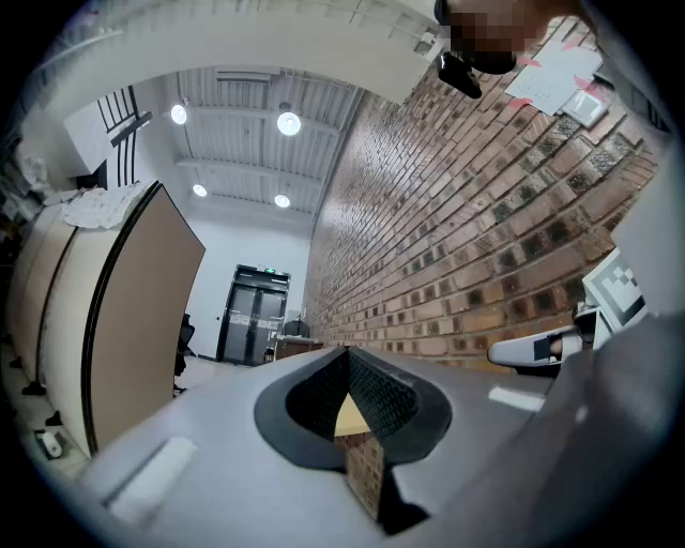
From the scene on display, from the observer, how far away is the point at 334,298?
64.41 inches

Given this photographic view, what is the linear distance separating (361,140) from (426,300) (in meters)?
2.218

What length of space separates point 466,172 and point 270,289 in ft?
17.237

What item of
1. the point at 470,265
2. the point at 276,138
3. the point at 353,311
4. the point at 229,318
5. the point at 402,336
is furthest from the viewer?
the point at 229,318

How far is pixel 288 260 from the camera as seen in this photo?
5.270m

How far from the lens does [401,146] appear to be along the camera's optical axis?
0.814 meters

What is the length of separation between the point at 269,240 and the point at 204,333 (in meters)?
3.565

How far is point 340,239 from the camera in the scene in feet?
5.932

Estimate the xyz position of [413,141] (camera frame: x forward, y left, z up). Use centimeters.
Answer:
(69.8, -37.5, 70.5)

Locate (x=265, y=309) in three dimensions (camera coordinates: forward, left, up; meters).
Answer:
(4.568, 2.385, -1.166)

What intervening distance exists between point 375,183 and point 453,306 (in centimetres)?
106.0

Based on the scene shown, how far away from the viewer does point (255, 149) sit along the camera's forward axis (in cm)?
355.1

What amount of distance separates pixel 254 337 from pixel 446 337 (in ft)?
16.640

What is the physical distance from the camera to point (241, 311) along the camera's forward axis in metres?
4.267

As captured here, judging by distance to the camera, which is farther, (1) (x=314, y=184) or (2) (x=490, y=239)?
(1) (x=314, y=184)

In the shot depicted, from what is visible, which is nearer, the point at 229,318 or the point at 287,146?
the point at 287,146

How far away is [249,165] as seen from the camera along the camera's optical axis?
13.084 feet

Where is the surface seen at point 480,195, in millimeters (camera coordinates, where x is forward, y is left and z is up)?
(360, -391, 221)

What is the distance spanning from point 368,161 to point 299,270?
442.8cm

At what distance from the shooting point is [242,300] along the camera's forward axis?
4.384 m

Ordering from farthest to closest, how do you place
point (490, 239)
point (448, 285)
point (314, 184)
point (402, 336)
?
point (314, 184) → point (402, 336) → point (448, 285) → point (490, 239)

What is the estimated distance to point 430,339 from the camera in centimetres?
46.2

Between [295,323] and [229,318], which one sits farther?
[229,318]
